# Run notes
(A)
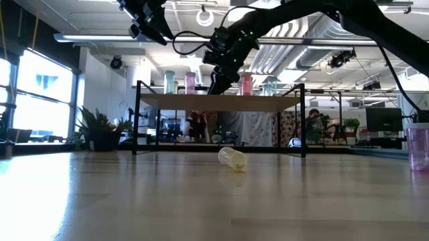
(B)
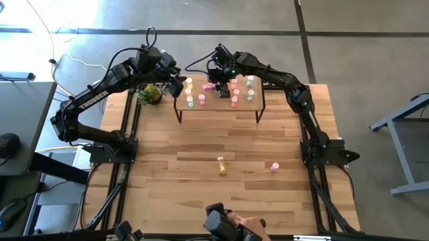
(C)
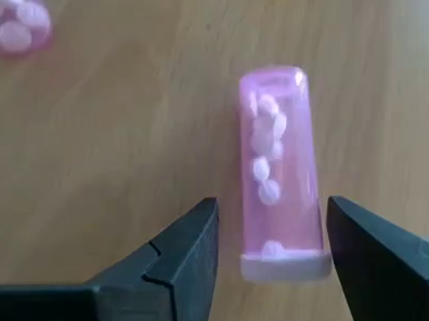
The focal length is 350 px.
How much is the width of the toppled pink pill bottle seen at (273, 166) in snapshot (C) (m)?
0.025 metres.
